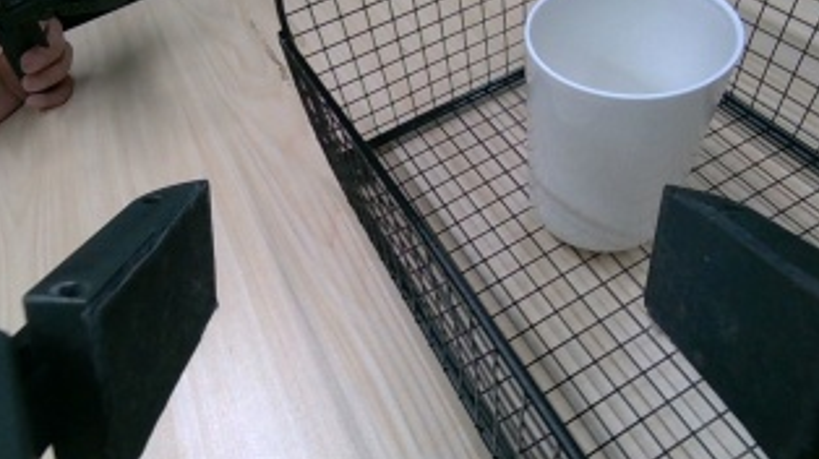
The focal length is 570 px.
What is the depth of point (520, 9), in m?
0.40
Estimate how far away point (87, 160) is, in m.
0.39
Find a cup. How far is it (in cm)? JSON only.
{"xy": [627, 103], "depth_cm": 18.1}
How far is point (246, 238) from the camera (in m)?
0.32
